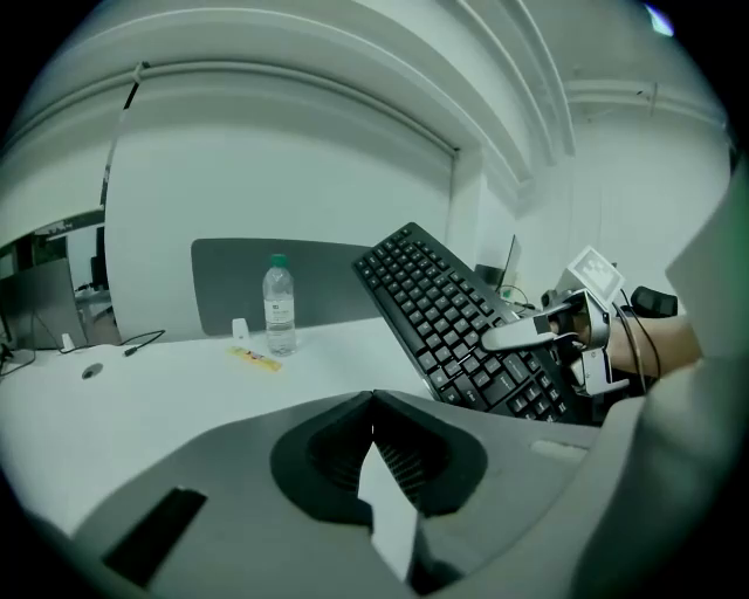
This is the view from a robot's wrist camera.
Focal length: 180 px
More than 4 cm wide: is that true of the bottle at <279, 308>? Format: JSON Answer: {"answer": true}
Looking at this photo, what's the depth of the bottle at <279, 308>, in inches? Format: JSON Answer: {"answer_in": 13.0}
